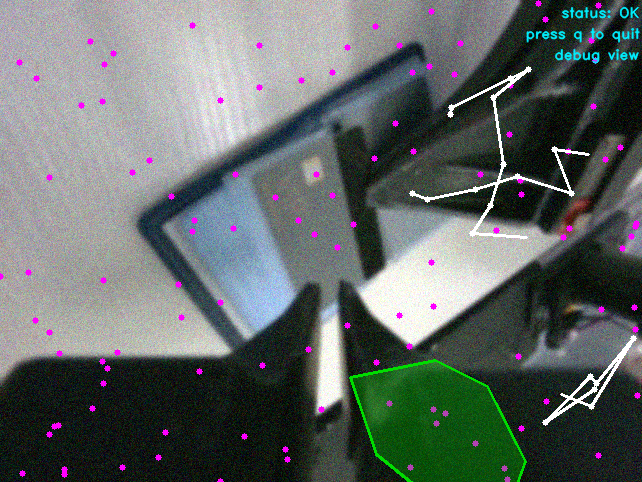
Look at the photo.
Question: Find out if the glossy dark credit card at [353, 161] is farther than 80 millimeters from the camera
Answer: yes

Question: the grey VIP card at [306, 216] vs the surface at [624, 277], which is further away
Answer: the surface at [624, 277]

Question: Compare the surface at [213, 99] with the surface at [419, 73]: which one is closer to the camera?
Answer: the surface at [213, 99]

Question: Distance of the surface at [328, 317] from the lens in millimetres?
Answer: approx. 211 millimeters

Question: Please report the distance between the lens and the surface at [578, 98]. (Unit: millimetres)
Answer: approx. 147 millimeters

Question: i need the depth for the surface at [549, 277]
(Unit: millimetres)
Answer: approx. 367 millimeters

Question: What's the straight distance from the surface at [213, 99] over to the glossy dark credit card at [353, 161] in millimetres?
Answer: approx. 66 millimeters

